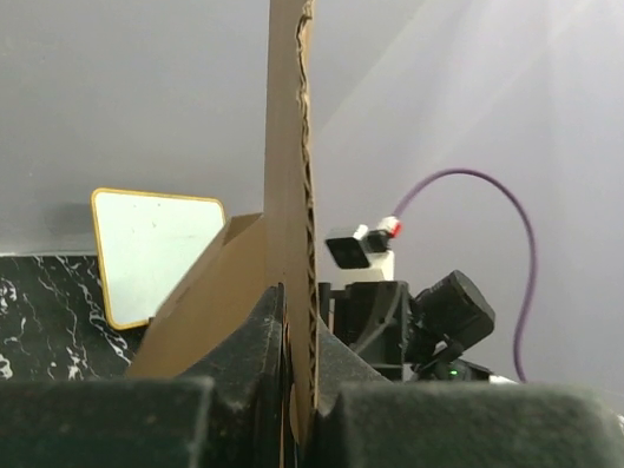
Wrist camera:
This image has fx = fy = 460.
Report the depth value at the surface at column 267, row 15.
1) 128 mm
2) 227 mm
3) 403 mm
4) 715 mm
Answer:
4
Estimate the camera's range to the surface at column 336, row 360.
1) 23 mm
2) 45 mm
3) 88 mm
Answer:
3
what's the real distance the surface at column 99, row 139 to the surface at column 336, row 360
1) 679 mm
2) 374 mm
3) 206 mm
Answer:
1
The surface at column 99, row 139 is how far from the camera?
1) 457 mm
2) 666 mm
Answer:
2
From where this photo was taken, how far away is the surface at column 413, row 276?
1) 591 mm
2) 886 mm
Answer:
2
